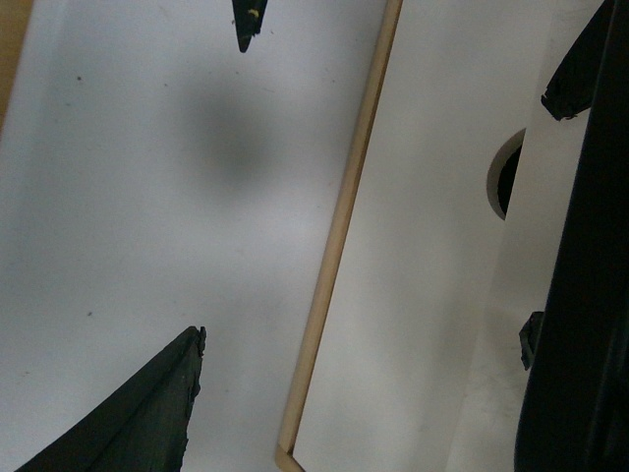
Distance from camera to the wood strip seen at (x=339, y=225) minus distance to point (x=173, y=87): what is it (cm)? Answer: 4.7
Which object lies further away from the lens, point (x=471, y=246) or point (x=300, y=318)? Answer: point (x=300, y=318)
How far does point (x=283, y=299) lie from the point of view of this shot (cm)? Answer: 22.8
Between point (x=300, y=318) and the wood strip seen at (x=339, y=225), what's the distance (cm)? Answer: 6.0
